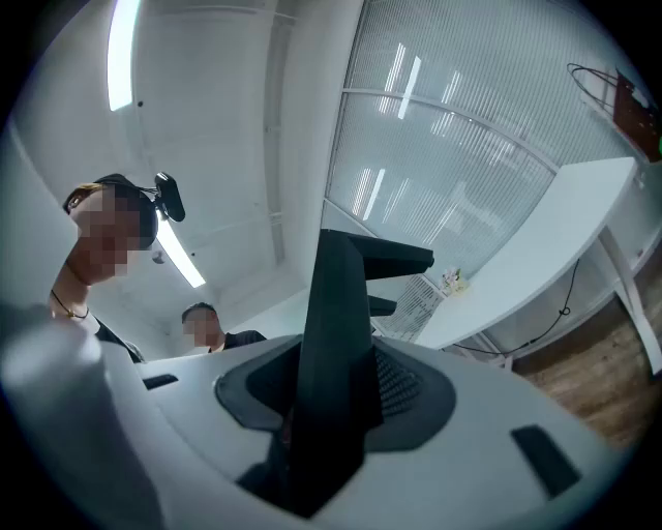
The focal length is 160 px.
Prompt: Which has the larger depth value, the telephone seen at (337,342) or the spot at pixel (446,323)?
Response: the spot at pixel (446,323)

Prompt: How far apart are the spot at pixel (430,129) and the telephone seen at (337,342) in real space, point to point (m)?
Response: 1.180 m or so.

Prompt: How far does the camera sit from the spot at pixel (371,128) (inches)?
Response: 37.7 in or so.

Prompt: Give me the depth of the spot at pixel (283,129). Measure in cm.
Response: Looks like 167.4 cm.

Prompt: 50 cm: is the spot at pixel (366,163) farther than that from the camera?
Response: Yes.

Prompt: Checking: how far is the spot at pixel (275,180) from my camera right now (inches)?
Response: 87.8 in from the camera.

